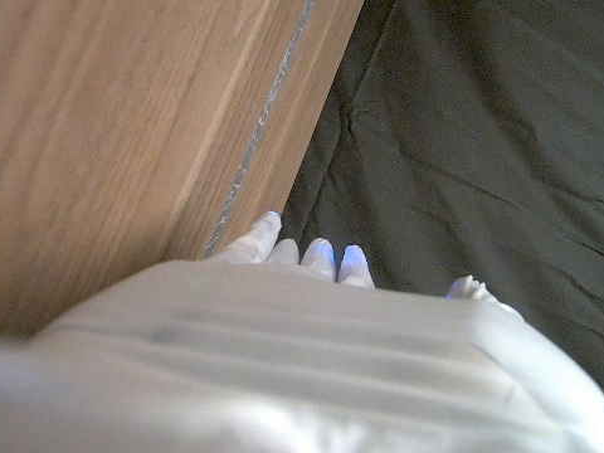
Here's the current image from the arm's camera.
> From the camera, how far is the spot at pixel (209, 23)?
17.8 cm
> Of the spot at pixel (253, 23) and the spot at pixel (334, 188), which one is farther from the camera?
The spot at pixel (334, 188)
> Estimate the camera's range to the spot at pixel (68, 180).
13.1 cm
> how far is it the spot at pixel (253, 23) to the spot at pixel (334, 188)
35.9 cm
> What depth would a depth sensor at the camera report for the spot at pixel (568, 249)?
52.6 cm
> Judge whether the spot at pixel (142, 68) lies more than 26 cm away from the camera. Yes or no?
No
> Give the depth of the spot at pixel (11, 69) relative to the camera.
10.2 cm
